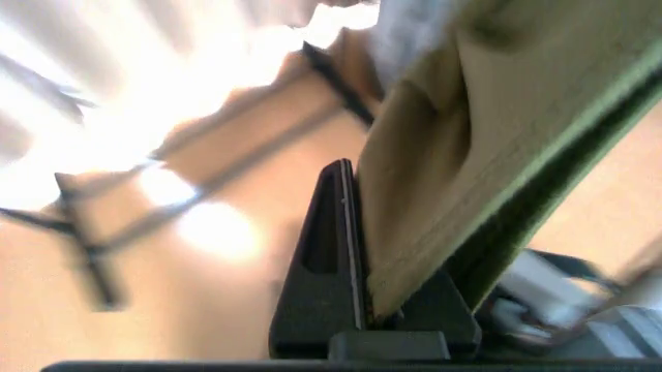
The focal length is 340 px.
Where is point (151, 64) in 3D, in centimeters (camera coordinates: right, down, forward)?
(-42.4, -28.5, 80.0)

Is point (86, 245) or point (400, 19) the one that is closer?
point (400, 19)

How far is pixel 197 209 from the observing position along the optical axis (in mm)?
827

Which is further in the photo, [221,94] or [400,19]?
[221,94]

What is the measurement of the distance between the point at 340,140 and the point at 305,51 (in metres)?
0.299

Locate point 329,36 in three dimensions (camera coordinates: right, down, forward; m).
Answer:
(-0.004, -0.437, 1.002)

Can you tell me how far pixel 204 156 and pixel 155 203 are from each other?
164mm

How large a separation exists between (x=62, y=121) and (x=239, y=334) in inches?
24.18

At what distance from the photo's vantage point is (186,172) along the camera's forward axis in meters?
0.860

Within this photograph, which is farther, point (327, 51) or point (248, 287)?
point (327, 51)

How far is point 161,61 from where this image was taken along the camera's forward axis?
0.799 metres

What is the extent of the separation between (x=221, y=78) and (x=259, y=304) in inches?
24.20

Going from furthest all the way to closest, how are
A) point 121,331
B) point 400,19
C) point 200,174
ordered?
point 200,174 > point 121,331 > point 400,19

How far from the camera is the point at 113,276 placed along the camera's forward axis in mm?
770

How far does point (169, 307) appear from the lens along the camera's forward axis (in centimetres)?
74.6

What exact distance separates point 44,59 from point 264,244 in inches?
22.20

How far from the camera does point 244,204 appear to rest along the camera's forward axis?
83.2 centimetres

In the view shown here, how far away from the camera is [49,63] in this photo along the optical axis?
2.146 ft

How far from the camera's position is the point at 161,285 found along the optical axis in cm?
76.2

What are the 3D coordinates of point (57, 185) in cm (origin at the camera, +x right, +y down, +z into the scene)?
(-67.9, 0.2, 83.6)

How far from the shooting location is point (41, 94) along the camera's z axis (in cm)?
68.2

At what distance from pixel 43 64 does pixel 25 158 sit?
0.287 meters

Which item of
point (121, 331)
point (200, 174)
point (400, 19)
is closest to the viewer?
point (400, 19)
